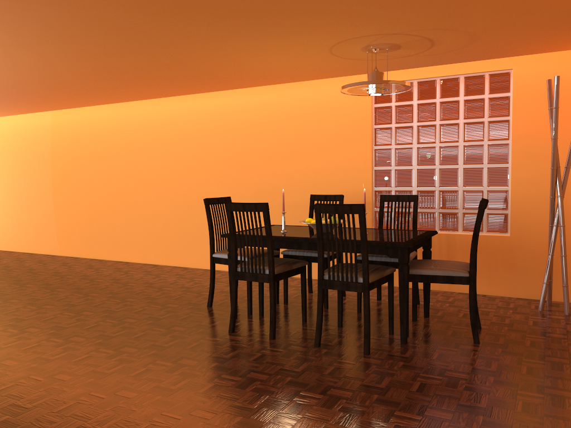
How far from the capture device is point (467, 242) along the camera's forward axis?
3898 millimetres

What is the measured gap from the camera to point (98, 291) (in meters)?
4.19

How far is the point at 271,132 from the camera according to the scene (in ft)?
15.3

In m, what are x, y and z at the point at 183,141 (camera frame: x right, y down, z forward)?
(-1.06, -0.76, 5.16)

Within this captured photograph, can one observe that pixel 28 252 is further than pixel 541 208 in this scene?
Yes

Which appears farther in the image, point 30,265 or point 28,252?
point 28,252

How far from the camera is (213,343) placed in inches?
112

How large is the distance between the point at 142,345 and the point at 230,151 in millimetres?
2493

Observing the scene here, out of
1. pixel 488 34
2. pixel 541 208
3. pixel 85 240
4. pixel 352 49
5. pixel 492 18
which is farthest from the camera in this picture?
pixel 85 240

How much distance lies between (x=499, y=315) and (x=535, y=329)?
0.31 metres

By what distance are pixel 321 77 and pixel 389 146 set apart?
0.84 m

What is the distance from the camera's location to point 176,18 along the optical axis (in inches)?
93.6

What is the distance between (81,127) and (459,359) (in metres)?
5.03

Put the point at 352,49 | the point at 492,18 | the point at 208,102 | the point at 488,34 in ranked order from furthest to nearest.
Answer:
the point at 208,102 > the point at 352,49 > the point at 488,34 > the point at 492,18

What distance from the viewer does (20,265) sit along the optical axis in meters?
5.55

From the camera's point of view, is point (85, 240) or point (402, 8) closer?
point (402, 8)

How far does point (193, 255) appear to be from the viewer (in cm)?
521

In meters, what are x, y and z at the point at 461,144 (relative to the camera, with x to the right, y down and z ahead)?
(1.39, -0.55, 3.88)

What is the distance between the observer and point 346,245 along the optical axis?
104 inches

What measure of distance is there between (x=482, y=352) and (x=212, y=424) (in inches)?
59.4

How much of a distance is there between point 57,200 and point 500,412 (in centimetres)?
569

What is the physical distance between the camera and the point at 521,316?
3273 millimetres

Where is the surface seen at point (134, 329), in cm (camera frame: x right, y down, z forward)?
(-96, 73, 313)
